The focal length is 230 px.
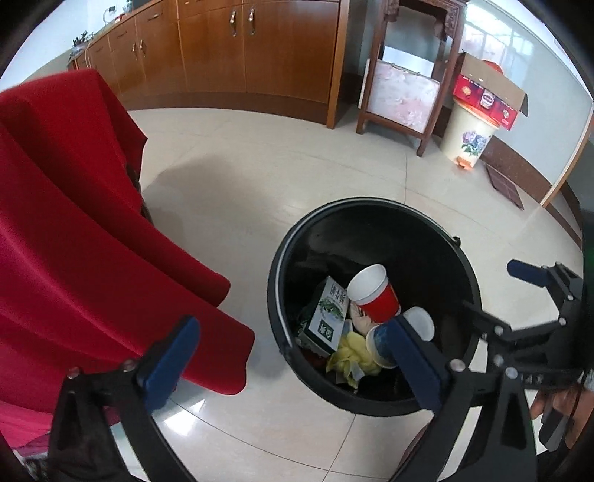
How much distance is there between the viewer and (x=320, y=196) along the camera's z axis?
0.609 meters

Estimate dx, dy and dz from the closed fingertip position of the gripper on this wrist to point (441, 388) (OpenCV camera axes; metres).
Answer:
(0.054, 0.014, -0.074)

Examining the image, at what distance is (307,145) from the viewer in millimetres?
759

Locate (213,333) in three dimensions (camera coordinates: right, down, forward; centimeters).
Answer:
(-8.0, 8.3, 21.4)

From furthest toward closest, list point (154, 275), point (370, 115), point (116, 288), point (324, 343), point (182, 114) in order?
point (182, 114) > point (370, 115) > point (324, 343) > point (154, 275) > point (116, 288)

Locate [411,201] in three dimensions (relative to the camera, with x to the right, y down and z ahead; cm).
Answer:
(37.3, -15.9, 62.3)

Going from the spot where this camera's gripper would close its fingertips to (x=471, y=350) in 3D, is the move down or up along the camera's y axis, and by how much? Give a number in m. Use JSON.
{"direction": "down", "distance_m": 0.066}

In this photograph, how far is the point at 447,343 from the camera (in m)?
0.218

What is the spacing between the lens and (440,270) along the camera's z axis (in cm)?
26.3

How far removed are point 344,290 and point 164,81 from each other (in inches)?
55.49

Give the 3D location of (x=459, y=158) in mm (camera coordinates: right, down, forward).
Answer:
(783, -437, 770)

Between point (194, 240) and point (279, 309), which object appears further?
point (194, 240)

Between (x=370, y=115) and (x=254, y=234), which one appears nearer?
(x=254, y=234)

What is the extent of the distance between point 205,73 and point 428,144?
3.757 ft

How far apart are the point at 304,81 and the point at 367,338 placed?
0.906 meters

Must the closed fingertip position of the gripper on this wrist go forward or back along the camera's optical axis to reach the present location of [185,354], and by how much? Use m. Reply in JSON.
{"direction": "back", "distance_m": 0.041}

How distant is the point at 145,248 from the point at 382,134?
103.9 cm

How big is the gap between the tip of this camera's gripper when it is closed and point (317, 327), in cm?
16.9

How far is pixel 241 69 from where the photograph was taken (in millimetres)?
736

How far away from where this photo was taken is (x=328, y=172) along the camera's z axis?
26.53 inches

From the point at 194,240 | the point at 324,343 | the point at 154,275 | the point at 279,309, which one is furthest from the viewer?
the point at 194,240

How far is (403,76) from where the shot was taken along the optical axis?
57.3 centimetres

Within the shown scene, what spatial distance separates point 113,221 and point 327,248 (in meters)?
0.260

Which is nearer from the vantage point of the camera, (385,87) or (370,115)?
(385,87)

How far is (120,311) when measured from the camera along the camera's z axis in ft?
0.339

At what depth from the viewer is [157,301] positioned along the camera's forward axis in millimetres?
135

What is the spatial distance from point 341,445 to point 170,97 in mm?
1632
